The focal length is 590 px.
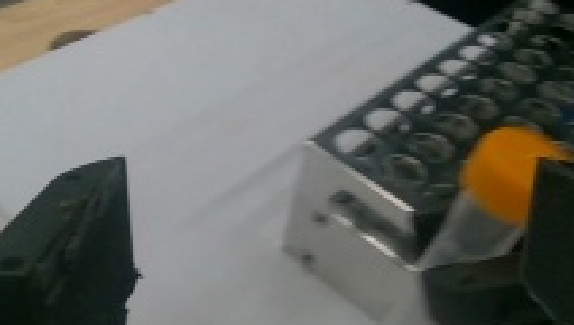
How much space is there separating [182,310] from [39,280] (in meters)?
0.21

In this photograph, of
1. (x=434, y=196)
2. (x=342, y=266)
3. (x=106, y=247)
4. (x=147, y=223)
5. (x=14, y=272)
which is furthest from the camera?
(x=147, y=223)

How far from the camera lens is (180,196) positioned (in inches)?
12.73

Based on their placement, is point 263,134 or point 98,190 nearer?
point 98,190

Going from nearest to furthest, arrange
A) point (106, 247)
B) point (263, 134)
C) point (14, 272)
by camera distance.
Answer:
point (14, 272) → point (106, 247) → point (263, 134)

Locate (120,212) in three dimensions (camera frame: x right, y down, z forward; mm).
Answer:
(-26, 8, 91)

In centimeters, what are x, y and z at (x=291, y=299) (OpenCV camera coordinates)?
(0.2, 6.7, 28.4)

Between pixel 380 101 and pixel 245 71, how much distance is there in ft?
0.51

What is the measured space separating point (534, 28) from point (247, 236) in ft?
0.71

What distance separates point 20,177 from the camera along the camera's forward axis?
1.036 ft

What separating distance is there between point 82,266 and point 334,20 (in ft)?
1.44

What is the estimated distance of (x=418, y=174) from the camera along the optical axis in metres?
0.25

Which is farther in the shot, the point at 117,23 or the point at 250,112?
the point at 117,23

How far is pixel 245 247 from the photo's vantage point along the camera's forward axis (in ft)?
1.00

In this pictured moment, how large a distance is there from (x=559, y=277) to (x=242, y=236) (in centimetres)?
23.0

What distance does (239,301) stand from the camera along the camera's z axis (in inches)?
10.98

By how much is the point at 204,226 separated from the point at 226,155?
2.25 inches

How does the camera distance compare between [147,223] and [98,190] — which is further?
[147,223]

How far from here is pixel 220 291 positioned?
28.2cm

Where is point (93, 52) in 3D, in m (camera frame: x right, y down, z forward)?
(-0.135, -0.077, 0.410)

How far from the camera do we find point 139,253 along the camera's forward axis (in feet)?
0.96

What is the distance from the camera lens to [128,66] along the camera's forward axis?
0.40 m

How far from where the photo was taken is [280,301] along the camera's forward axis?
28.2 cm
